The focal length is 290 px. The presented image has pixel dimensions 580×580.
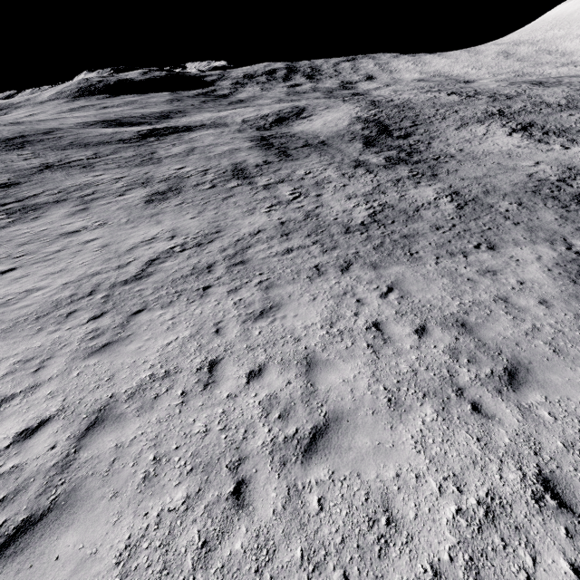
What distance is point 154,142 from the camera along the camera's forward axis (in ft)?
138

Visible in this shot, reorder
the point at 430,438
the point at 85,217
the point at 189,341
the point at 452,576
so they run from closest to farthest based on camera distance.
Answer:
the point at 452,576 → the point at 430,438 → the point at 189,341 → the point at 85,217

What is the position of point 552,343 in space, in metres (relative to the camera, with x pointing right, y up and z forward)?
(5.90, -1.21, 6.52)

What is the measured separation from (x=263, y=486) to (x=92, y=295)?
911 cm

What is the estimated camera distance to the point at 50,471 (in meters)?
4.46

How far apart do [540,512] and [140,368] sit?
23.4 ft

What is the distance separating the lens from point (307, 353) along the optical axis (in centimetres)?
657

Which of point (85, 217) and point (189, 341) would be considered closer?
point (189, 341)

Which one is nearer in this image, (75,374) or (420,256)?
(75,374)

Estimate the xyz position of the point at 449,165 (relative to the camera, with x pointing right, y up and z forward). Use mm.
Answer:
(14953, 11649, 27109)

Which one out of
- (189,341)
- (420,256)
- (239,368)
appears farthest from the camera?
(420,256)

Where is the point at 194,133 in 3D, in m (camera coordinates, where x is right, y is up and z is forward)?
(-15.70, 25.67, 47.62)

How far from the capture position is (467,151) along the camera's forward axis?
3192 cm

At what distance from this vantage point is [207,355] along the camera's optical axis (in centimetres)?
675

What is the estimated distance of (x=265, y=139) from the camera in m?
40.6

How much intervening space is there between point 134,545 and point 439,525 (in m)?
3.72

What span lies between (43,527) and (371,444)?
4586 millimetres

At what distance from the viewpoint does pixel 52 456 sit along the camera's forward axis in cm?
470

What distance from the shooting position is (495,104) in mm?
49969

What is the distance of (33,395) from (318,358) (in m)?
5.98

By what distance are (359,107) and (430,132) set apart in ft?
72.7

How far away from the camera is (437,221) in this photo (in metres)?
15.5

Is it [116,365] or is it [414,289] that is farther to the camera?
[414,289]
